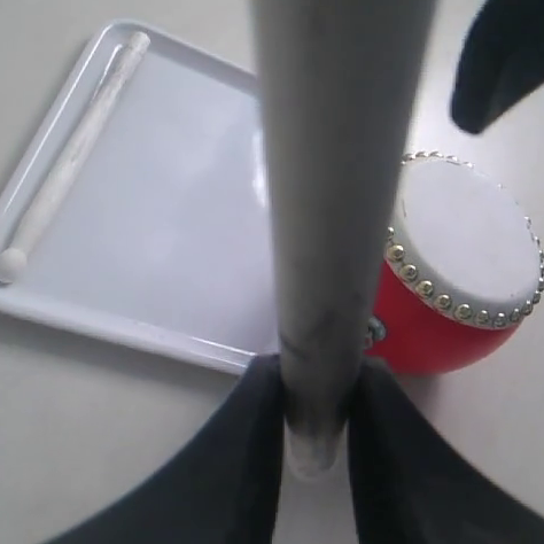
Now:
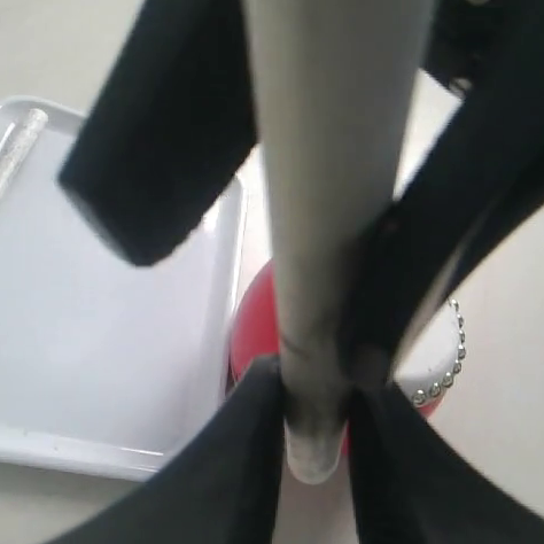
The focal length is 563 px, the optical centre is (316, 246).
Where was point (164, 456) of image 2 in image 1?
[253, 355]
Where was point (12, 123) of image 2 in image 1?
[118, 44]
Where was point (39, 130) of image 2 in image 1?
[143, 52]
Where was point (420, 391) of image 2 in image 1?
[501, 314]
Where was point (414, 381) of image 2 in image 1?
[496, 304]
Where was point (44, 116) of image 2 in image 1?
[147, 40]
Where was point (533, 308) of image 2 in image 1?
out of view
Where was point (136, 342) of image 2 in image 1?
[228, 254]
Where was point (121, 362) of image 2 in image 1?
[215, 270]
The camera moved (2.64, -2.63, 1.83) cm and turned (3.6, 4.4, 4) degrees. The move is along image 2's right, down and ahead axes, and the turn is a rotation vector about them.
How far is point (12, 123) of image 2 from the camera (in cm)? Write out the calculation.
In image 1: (118, 44)
Lens distortion: small
Without the rotation = (118, 44) rotated by (-3.6, -4.4, -4) degrees = (60, 93)
Disparity in x = 60 − 12 = 48 px
Pixels from centre = 60 − 316 = -256 px
Depth = (focal length × move right − pixels from centre × move ahead) ÷ disparity = (563 × 2.64 − (-256) × 1.83) ÷ 48 = (1486.32 − (-468.48)) ÷ 48 = 1954.8 ÷ 48 = 40.7 cm
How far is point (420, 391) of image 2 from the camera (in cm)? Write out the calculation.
In image 1: (501, 314)
Lens distortion: small
Without the rotation = (501, 314) rotated by (-3.6, -4.4, -4) degrees = (461, 337)
Disparity in y = 337 − 391 = -54 px
Pixels from centre = 337 − 246 = 91 px
Depth = (focal length × move down − pixels from centre × move ahead) ÷ disparity = (563 × (-2.63) − 91 × 1.83) ÷ (-54) = (-1480.69 − 166.53) ÷ (-54) = -1647.22 ÷ (-54) = 30.5 cm
